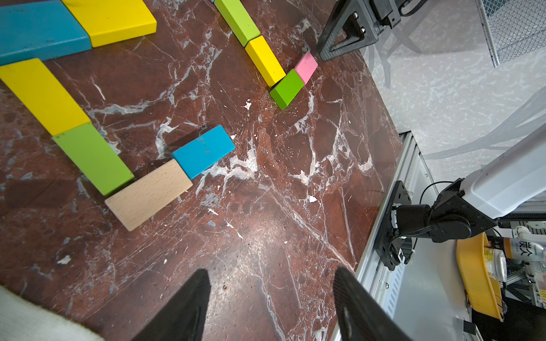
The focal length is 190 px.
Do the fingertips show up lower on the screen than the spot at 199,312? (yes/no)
No.
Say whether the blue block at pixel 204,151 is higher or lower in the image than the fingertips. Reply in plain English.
In the image, the blue block at pixel 204,151 appears higher than the fingertips.
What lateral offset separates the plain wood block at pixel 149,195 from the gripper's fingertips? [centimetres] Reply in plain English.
The sideways correction needed to align the end effector with the plain wood block at pixel 149,195 is 10.3 cm to the left.
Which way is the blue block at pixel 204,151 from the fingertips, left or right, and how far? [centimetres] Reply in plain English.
The lateral offset of the blue block at pixel 204,151 from the gripper fingertips is 6.9 cm to the left.
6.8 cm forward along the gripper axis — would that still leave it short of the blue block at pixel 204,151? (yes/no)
yes
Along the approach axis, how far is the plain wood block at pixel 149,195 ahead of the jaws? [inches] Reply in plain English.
The approach-axis offset between the TCP and the plain wood block at pixel 149,195 is 2.8 in.
